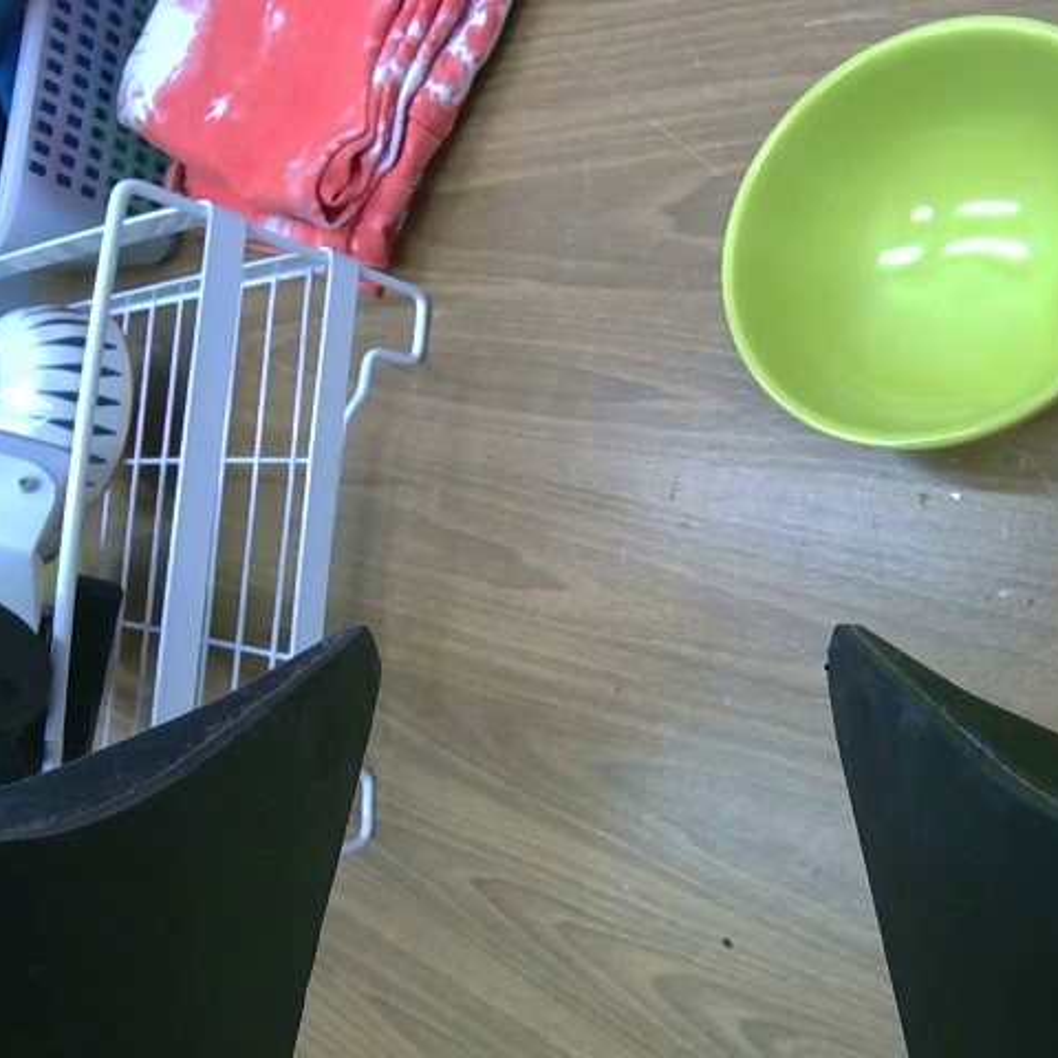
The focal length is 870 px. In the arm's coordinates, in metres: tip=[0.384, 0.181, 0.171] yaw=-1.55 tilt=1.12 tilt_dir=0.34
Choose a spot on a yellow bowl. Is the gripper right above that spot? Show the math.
Yellow bowl: at (948, 221)
Going straight down, the gripper lands at: (878, 652)
Error right in the image ≈ 0.039 m
Error up in the image ≈ 0.117 m
Image right, in the arm's axes = (cos(yaw), sin(yaw)) = (cos(-1.55), sin(-1.55)) = (0.021, -1.000)
Image up, in the arm's axes = (-sin(yaw), cos(yaw)) = (1.000, 0.021)
Move = error right * image right + error up * image up = 0.039 * (0.021, -1.000) + 0.117 * (1.000, 0.021) = (0.118, -0.037) m
New position = tip + move = (0.384, 0.181) + (0.118, -0.037) = (0.502, 0.144) m
Distance to move = sqrt(0.118^2 + (-0.037)^2) = 0.124 m
Lined up (within 0.02 m)? 0.124 >= 0.02, so no
